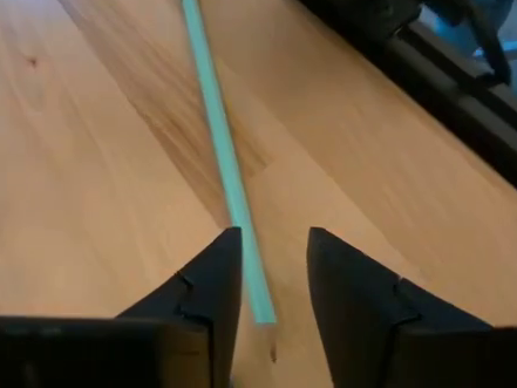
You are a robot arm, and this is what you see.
Report fingertip-to-teal pencil located at <215, 131> range. I need it in cm. Round it. Answer: 7
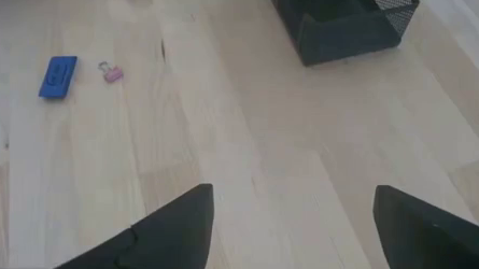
Report fingertip-to-purple block located at <58, 76> range. I need it in cm. Round it. Answer: 29
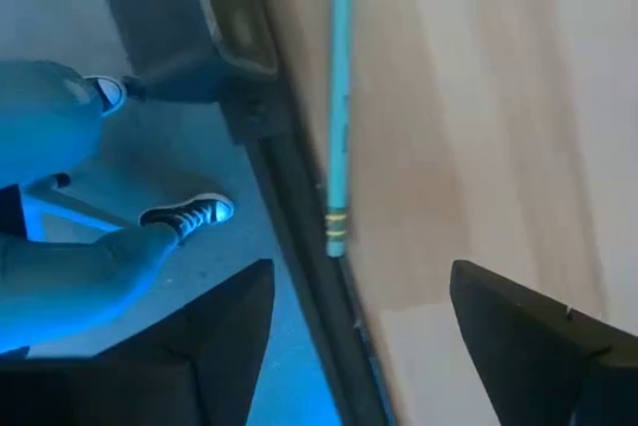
Report fingertip-to-teal pencil located at <338, 130> range. I need it in cm. Round it. Answer: 6
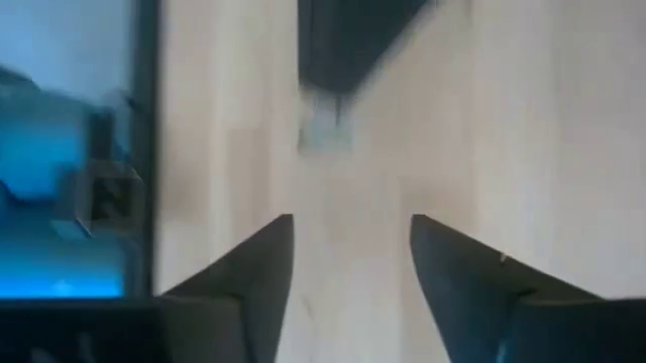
Report fingertip-to-block located at <323, 131> range. I need it in cm. Round it. Answer: 14
